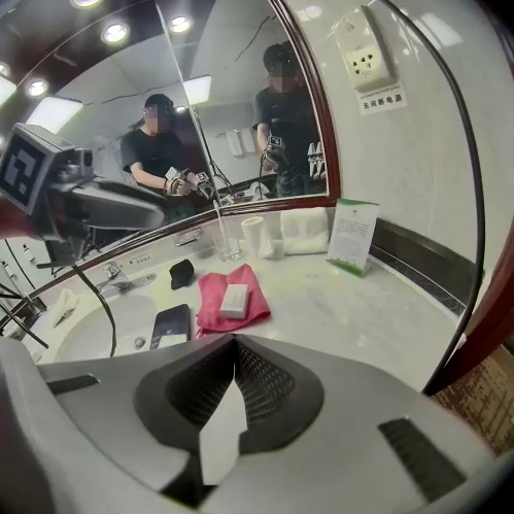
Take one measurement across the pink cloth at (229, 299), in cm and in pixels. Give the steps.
True size ≈ 12.9 cm
Edges: (200, 307), (261, 291)
Size in pixels = sqrt((261 - 200)^2 + (307 - 291)^2) = 63 px
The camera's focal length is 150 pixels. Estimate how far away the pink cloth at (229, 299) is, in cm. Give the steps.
Distance from the camera = focal length * true size / size in pixels = 150 * 12.9 / 63 = 30.7 cm
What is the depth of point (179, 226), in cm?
54.0
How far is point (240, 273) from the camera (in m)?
0.37
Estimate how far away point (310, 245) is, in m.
0.39
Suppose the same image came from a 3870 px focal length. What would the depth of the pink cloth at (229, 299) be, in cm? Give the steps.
Distance from the camera = focal length * true size / size in pixels = 3870 * 12.9 / 63 = 792.4 cm
